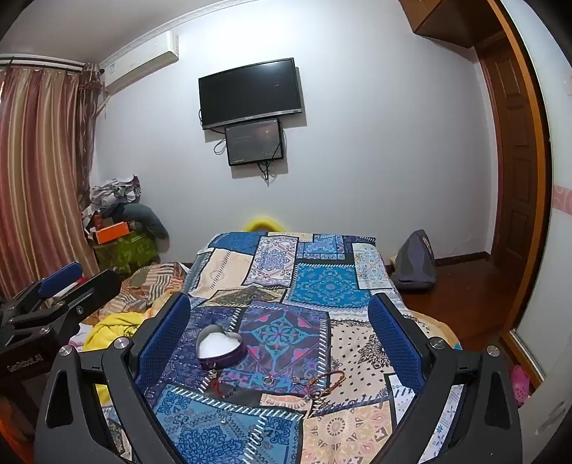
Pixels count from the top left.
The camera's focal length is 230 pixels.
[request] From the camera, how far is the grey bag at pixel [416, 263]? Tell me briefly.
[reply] Close to 4.5 ft.
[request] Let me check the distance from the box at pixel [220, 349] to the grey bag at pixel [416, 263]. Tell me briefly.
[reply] Approximately 4.7 ft.
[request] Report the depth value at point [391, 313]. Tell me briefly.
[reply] Roughly 0.3 ft.
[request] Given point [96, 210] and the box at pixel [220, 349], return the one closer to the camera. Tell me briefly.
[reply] The box at pixel [220, 349] is closer to the camera.
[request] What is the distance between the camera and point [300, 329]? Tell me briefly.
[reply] Depth: 1.5 ft.
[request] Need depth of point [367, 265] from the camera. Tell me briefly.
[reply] Somewhere near 2.7 ft.
